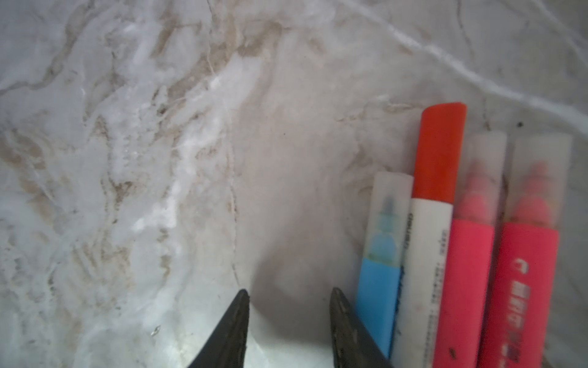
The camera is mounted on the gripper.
- If someone looked at this image through the back of the sheet, on which side of the translucent pen cap at x=484, y=148 would they see the pale translucent cap at x=389, y=225, right or left?
- right
- After swapping the positions of the translucent pen cap at x=484, y=148 and the pale translucent cap at x=389, y=225 in an editor, which side of the pale translucent cap at x=389, y=225 is the translucent pen cap at x=484, y=148 on, left or right?
- left
